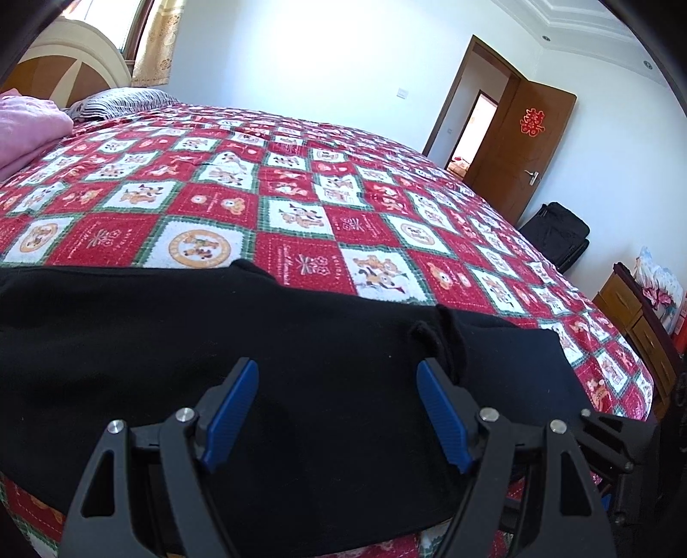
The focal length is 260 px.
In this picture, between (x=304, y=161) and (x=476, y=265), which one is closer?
(x=476, y=265)

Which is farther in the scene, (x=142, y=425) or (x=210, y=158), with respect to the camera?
(x=210, y=158)

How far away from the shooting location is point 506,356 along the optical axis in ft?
0.59

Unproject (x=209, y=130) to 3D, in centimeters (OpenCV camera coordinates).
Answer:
(-29.8, -38.5, 48.4)

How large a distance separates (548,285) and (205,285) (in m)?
0.61

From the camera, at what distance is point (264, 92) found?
5.431ft

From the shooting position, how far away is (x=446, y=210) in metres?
0.53

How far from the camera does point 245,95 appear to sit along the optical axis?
5.369 ft

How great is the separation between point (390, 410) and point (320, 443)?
0.04 meters

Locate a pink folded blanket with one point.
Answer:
(26, 129)

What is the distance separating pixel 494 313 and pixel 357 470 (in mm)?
243

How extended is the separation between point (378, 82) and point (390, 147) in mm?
1285

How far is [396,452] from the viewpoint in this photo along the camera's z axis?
12.0cm

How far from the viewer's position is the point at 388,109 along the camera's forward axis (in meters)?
1.93

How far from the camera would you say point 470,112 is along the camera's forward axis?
10.570 ft

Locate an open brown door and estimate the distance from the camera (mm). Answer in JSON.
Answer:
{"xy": [524, 146], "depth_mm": 1824}

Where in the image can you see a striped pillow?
(116,101)

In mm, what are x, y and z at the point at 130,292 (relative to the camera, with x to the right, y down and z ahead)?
(-121, 0, 121)

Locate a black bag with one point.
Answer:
[558,232]

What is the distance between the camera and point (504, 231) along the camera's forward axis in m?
0.64

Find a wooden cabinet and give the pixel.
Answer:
(636, 318)

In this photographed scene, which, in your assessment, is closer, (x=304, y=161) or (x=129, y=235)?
(x=129, y=235)
